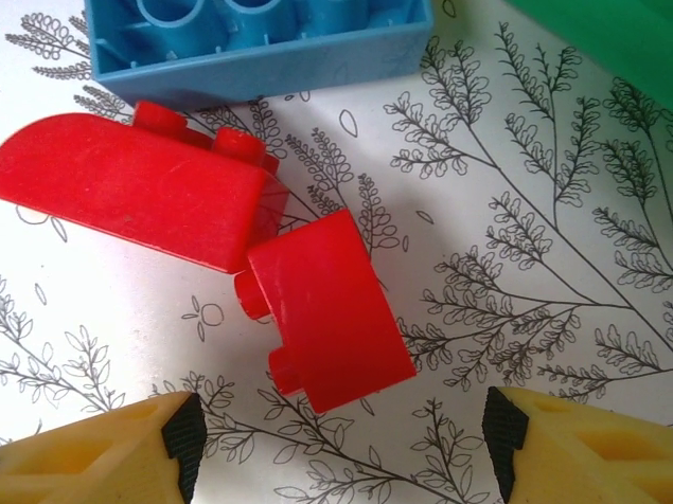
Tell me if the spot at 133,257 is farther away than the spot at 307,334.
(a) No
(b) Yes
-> b
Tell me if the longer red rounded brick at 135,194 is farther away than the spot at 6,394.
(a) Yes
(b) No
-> b
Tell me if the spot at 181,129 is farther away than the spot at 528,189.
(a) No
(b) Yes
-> a
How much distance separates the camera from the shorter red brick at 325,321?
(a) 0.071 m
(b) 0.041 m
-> a
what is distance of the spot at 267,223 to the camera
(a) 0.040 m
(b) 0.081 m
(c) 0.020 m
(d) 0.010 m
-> b
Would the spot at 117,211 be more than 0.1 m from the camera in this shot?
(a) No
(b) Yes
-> a
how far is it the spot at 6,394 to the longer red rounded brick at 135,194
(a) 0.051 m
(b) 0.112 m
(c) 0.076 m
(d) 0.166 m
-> c
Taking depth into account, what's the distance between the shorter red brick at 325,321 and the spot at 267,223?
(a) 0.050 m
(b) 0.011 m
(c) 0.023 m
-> c
